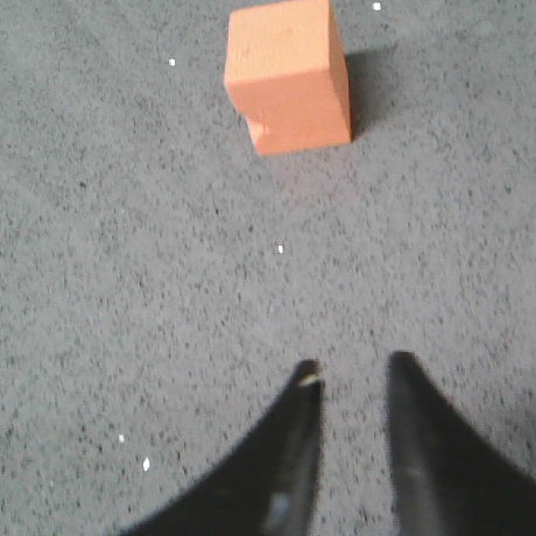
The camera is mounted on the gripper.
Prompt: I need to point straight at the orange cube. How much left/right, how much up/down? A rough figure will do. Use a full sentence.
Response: Lining the jaws up with the orange cube requires a translation of 4 cm to the left and 5 cm up.

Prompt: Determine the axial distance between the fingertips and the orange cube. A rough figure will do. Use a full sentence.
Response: Measured along the approach axis, the fingertips are short of the orange cube by 22 cm.

